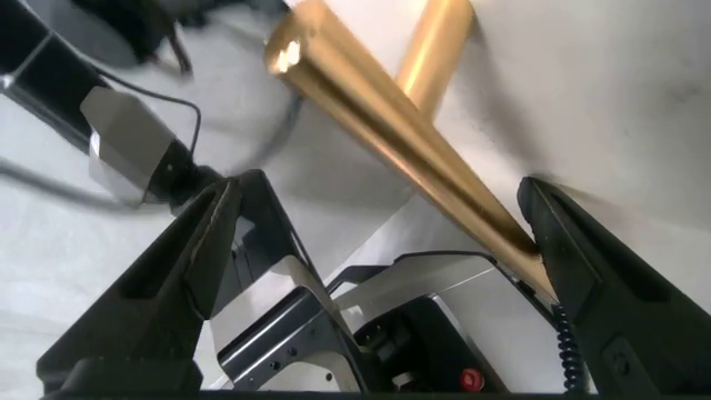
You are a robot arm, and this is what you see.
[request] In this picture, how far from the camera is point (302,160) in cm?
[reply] approx. 82.4 centimetres
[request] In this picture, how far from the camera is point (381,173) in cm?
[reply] approx. 87.4 centimetres
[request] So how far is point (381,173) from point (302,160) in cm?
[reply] approx. 19.0 centimetres
